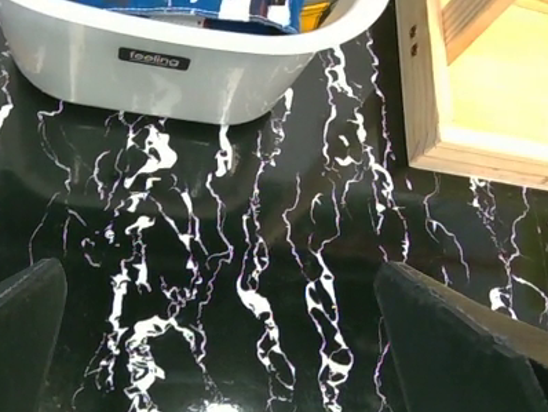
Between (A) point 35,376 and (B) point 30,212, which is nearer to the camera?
(A) point 35,376

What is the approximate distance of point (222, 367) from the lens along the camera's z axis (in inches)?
15.03

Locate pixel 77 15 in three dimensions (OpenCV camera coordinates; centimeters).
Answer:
(-10.7, -10.4, 28.4)

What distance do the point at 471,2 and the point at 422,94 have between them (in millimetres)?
84

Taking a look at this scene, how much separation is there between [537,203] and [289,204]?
249 mm

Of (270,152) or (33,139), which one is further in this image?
(270,152)

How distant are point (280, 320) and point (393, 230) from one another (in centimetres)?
13.0

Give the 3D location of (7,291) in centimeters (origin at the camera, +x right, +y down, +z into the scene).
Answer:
(-5.7, 1.8, 11.1)

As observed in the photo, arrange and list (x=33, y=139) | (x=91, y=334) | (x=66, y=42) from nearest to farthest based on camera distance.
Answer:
1. (x=66, y=42)
2. (x=91, y=334)
3. (x=33, y=139)

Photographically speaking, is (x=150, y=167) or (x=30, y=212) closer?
(x=30, y=212)

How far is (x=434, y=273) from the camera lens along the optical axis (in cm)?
46.3

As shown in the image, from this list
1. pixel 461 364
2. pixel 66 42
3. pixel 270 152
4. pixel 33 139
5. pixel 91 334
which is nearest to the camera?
pixel 461 364

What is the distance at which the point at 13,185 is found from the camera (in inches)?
15.01

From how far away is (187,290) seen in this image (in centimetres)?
39.4

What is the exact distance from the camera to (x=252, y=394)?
1.252ft

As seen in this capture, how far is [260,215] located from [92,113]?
158mm

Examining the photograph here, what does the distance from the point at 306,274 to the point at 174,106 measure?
0.17 metres

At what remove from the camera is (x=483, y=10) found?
1.455ft

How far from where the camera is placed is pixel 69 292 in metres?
0.37

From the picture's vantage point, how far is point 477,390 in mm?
96

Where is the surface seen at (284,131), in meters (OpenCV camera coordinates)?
(0.008, -0.064, 0.468)

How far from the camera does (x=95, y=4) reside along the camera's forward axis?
31.0 cm

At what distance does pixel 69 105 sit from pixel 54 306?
320 millimetres
